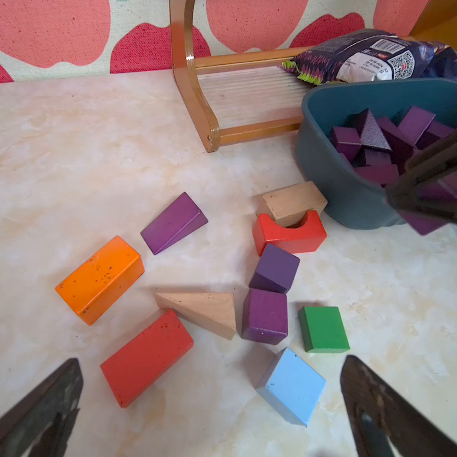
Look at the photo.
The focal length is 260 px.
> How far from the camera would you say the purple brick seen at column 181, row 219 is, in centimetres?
Depth: 24 cm.
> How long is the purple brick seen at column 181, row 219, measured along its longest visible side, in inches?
2 in or so.
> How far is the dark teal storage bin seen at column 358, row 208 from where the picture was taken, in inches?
9 in from the camera.
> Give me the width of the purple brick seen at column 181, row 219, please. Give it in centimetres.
3 cm, roughly.
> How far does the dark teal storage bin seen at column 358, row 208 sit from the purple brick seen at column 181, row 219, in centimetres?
Somewhere around 16 cm.
